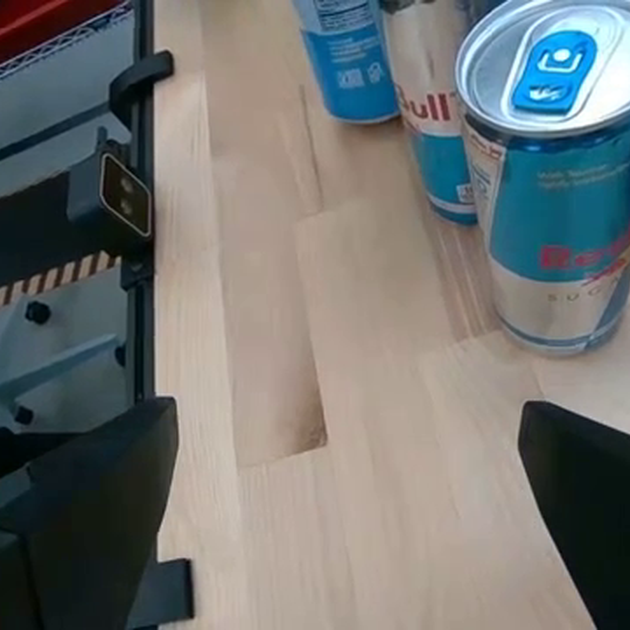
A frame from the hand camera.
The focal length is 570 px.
1. How should I move, left or right, to get my gripper in line with the can @ (569, 63)?
(A) left
(B) right
(B)
2. Distance from the jaw tips to the can @ (569, 63) along the approach axis?
(A) 1.6 centimeters
(B) 3.0 centimeters
(C) 10.3 centimeters
(D) 5.6 centimeters
(D)
3. In the gripper's own coordinates, how far up or down is the can @ (569, 63) from its approach axis?
(A) 6.6 centimeters down
(B) 6.6 centimeters up
(B)
